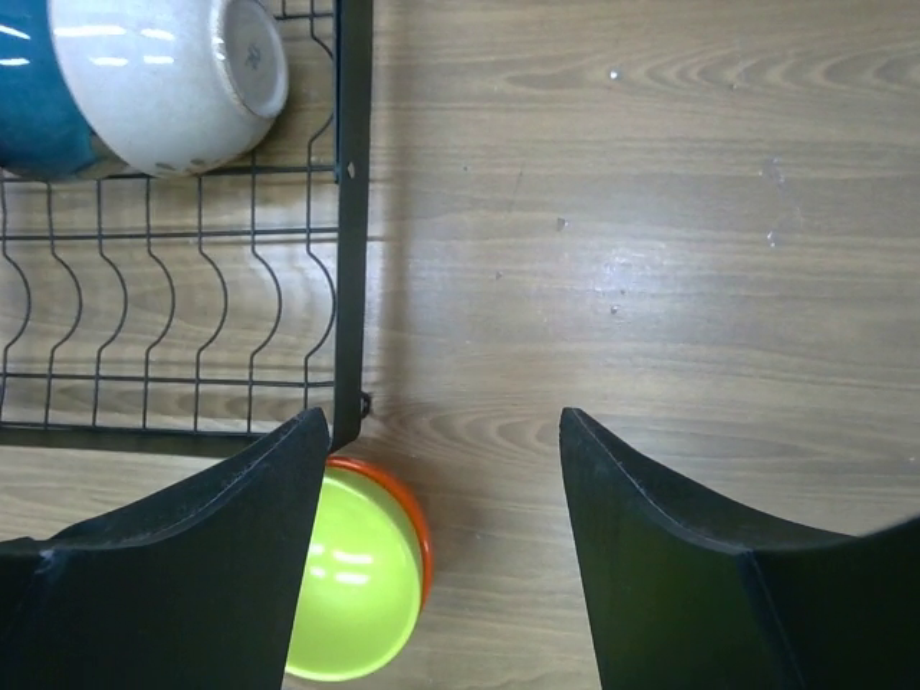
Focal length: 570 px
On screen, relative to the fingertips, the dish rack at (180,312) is higher.
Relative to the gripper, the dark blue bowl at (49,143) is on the left.
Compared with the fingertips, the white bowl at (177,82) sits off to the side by 123 mm to the left.
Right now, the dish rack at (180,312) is 289 mm from the gripper tips.
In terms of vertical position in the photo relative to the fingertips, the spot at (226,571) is further down.
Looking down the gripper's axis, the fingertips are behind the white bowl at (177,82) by 176 mm.
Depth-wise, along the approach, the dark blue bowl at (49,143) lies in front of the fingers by 178 mm.
